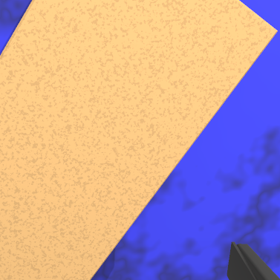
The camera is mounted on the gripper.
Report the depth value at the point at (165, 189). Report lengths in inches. 7.3 inches
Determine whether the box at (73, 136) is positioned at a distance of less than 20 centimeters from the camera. yep
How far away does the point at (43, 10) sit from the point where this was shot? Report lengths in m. 0.128 meters
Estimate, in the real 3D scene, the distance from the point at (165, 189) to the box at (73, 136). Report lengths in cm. 6.1 centimeters
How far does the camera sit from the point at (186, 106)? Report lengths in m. 0.151 meters
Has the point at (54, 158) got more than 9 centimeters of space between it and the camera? yep
